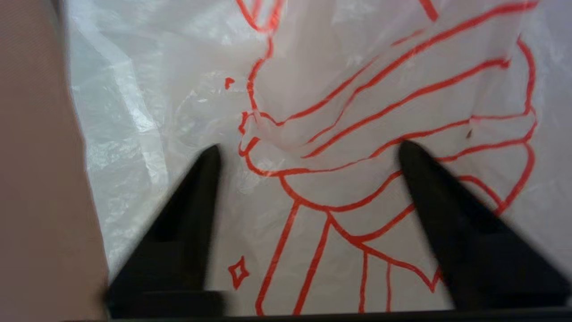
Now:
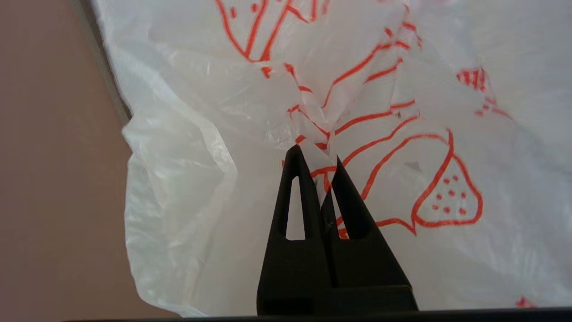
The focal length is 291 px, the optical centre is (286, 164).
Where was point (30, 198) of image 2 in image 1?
out of view
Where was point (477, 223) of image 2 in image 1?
out of view
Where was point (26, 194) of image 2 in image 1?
out of view
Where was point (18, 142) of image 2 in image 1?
out of view
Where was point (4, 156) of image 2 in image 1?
out of view
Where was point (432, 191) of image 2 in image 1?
out of view
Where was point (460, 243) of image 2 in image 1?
out of view
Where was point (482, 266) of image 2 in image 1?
out of view
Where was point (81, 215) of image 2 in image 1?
out of view
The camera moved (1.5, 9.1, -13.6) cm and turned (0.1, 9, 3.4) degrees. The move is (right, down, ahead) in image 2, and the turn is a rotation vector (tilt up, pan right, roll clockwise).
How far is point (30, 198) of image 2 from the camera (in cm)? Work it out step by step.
In image 1: out of view, so can't triangulate
Estimated depth ≈ 29.8 cm
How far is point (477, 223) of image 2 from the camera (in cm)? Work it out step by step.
In image 1: out of view, so can't triangulate
Estimated depth ≈ 20.2 cm
